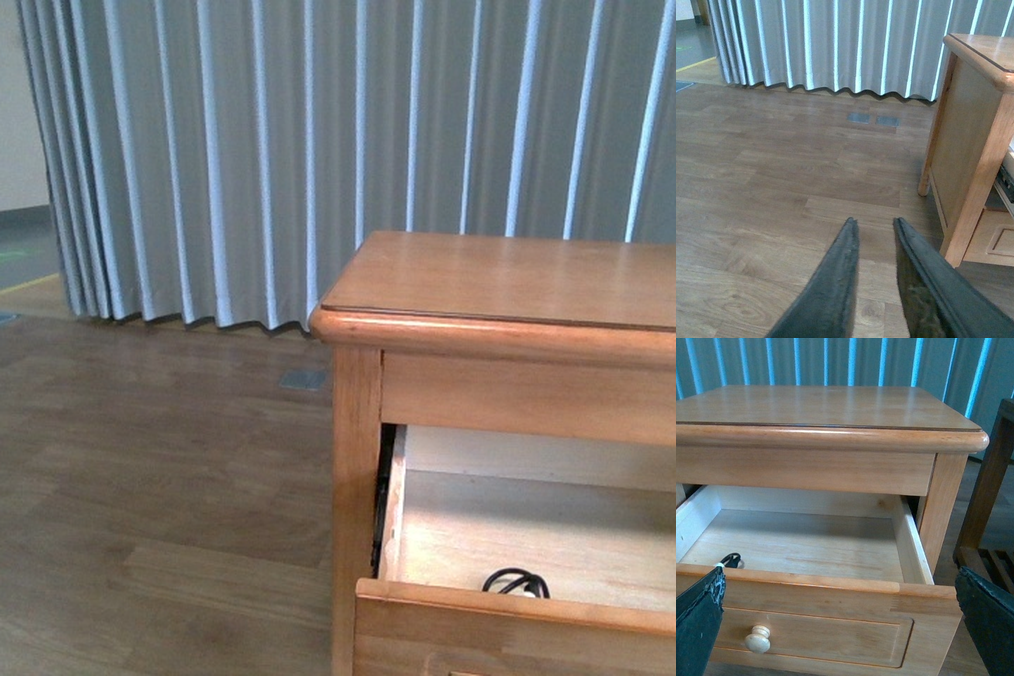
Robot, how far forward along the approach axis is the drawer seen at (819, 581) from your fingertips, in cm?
10.5

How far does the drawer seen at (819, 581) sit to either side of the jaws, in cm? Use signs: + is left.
+0.2

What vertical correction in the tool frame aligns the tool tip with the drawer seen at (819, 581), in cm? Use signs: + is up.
-10.6

